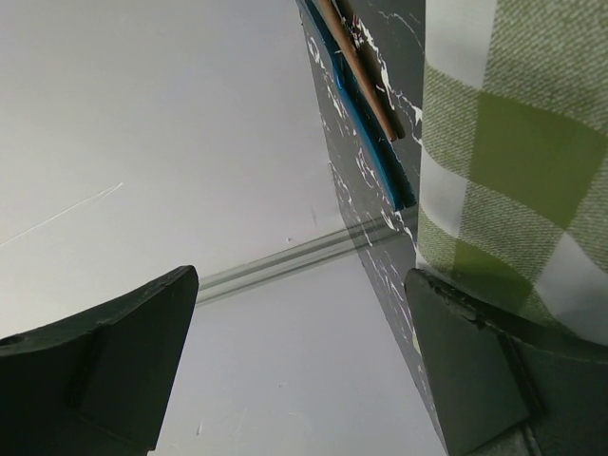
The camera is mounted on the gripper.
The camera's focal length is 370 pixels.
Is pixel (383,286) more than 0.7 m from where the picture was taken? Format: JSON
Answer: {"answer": false}
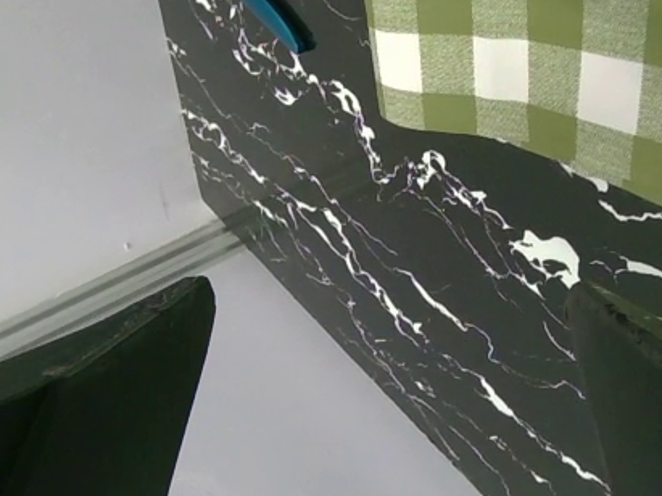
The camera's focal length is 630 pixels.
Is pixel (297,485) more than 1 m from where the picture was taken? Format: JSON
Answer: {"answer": false}
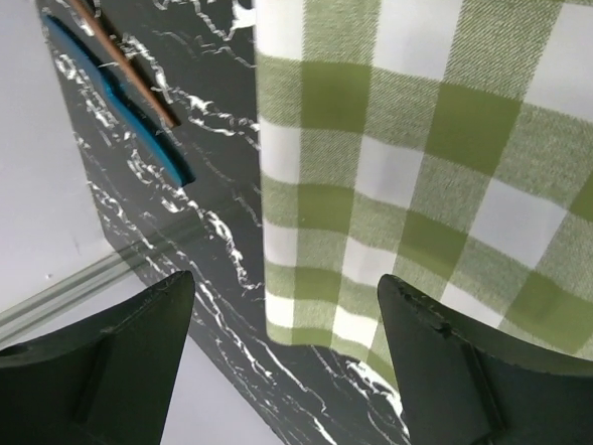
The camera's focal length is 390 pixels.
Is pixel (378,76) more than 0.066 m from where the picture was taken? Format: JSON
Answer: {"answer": true}
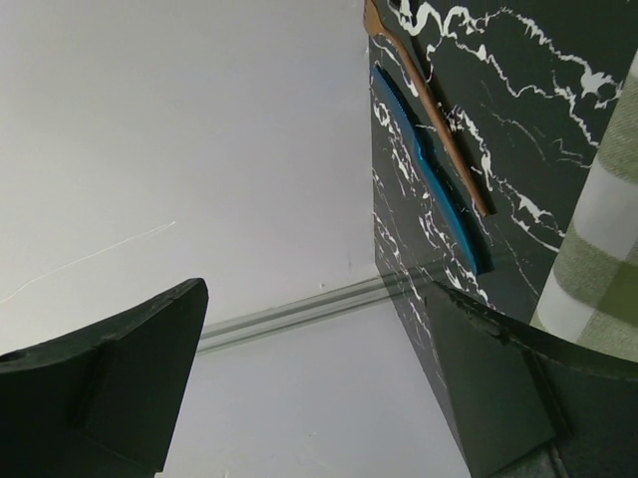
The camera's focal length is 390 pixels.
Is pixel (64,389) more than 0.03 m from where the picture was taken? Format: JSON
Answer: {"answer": true}
